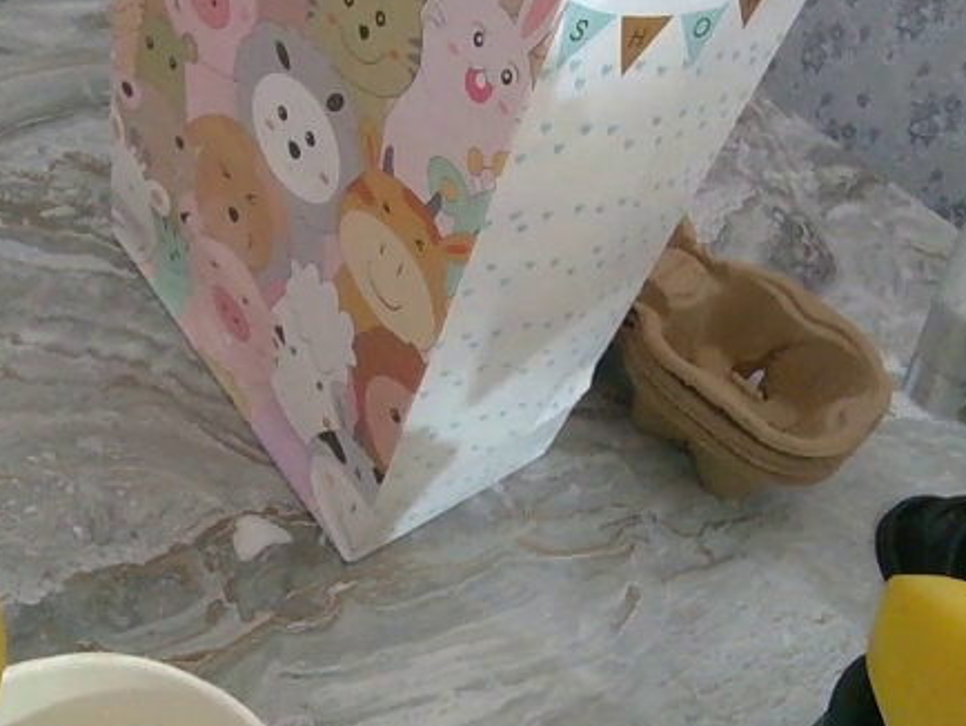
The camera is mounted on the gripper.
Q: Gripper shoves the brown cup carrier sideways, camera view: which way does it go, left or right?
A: Right
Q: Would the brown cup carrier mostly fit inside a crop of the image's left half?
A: No
